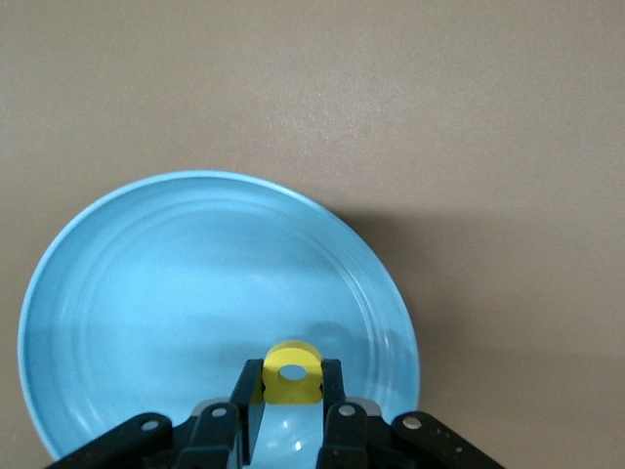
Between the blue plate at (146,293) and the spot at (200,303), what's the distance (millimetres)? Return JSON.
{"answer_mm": 29}
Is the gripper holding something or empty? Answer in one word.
Holding
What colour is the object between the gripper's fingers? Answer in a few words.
Bright yellow
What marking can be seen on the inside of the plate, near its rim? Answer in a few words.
Faint curved rings
